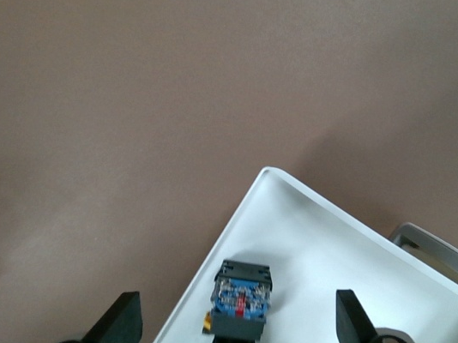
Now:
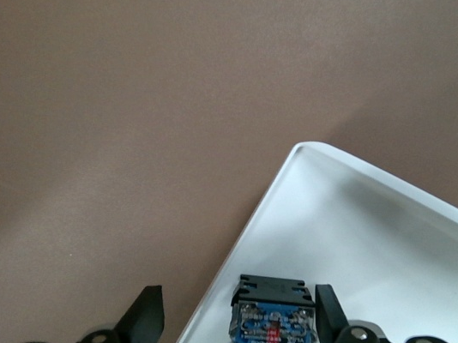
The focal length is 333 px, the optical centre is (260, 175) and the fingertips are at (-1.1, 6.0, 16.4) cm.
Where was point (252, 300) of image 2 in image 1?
[227, 277]
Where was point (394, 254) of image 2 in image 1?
[333, 249]
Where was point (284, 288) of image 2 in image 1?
[252, 270]
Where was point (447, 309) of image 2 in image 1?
[371, 290]
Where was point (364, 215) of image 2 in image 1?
[311, 221]
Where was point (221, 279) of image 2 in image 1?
[208, 262]
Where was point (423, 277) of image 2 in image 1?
[352, 267]
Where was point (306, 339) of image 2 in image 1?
[264, 305]
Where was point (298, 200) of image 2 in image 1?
[266, 208]
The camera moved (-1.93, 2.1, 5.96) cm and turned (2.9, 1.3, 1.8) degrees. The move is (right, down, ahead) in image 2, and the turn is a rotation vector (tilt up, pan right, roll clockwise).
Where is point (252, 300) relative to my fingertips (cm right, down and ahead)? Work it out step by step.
In image 1: (227, 277)
Lens distortion: small
With the camera's turn undone = (227, 277) rotated by (-2.9, -1.3, -1.8) degrees = (222, 297)
Parallax in x = 222 - 252 = -30 px
Pixels from centre = 222 - 260 = -38 px
Depth = (focal length · move right - pixels from centre · move ahead) / parallax = (333 · (-1.93) - (-38) · 5.96) / (-30) = (-642.69 - (-226.48)) / (-30) = -416.21 / (-30) = 13.9 cm
Right of the camera = (x - centre x) · depth / focal length = (252 - 260) · 13.9 / 333 = -0.3 cm
Down from the camera = (y - centre y) · depth / focal length = (300 - 175) · 13.9 / 333 = 5.2 cm
From the fingertips = (right, down, depth) - fingertips = (-0.3, 5.2, 13.9) - (-1.1, 6.0, 16.4) = (0.8, -0.8, -2.5) cm
Between the fingers? yes
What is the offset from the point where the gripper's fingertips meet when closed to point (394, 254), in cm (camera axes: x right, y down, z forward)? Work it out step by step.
In image 1: (333, 249)
Lens distortion: small
With the camera's turn undone = (333, 249) rotated by (-2.9, -1.3, -1.8) degrees = (329, 264)
Parallax in x = 329 - 394 = -65 px
Pixels from centre = 329 - 260 = 69 px
Depth = (focal length · move right - pixels from centre · move ahead) / parallax = (333 · (-1.93) - 69 · 5.96) / (-65) = (-642.69 - 411.24) / (-65) = -1053.93 / (-65) = 16.2 cm
Right of the camera = (x - centre x) · depth / focal length = (394 - 260) · 16.2 / 333 = 6.5 cm
Down from the camera = (y - centre y) · depth / focal length = (254 - 175) · 16.2 / 333 = 3.8 cm
From the fingertips = (right, down, depth) - fingertips = (6.5, 3.8, 16.2) - (-1.1, 6.0, 16.4) = (7.6, -2.2, -0.2) cm
Between the fingers? no
